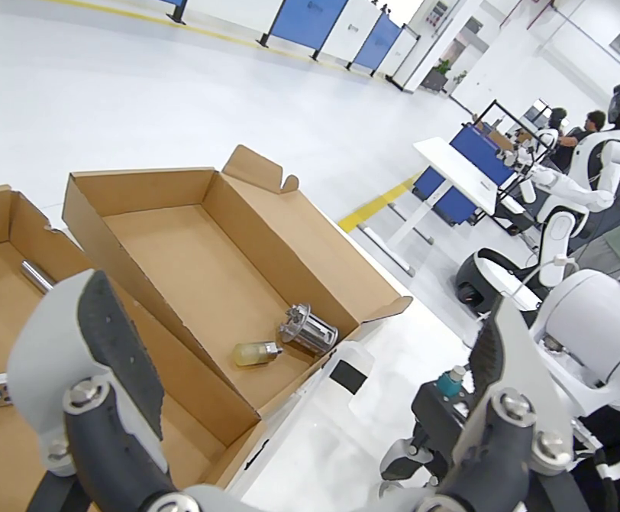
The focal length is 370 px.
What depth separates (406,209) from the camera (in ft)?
10.522

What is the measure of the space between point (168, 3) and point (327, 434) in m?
3.889

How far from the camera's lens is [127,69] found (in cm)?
221.8

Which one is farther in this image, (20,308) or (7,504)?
(20,308)

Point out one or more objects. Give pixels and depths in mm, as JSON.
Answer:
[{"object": "ribbed metal cylinder", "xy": [308, 330], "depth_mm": 447}, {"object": "thin rod", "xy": [36, 273], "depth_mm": 335}]

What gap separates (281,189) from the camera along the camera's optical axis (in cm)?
73.2

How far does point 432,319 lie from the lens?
747 mm

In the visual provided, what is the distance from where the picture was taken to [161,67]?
2.476 metres

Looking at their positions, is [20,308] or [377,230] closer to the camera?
[20,308]

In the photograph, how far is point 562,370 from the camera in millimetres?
293

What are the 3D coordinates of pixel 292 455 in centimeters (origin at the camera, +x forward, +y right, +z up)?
(35.7, -1.8, -20.4)

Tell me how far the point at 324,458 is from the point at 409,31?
733.7 centimetres

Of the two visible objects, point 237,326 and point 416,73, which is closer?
point 237,326

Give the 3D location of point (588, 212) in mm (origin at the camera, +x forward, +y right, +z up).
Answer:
(2070, 1592, 250)

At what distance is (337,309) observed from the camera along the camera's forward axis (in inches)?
19.03

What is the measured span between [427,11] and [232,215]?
23.749 feet

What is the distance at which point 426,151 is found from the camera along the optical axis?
2147 mm

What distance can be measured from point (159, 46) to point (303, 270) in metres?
2.910
